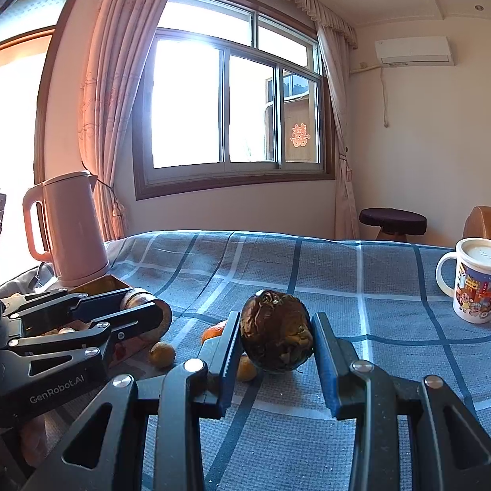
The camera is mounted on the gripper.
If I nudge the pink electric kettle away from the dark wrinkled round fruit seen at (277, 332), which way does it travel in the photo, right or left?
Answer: left
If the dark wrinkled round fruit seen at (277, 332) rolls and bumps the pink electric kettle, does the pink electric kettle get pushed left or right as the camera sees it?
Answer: left
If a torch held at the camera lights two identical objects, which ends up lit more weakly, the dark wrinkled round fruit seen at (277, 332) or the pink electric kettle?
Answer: the pink electric kettle
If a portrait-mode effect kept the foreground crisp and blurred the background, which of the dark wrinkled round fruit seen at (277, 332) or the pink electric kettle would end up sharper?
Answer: the dark wrinkled round fruit
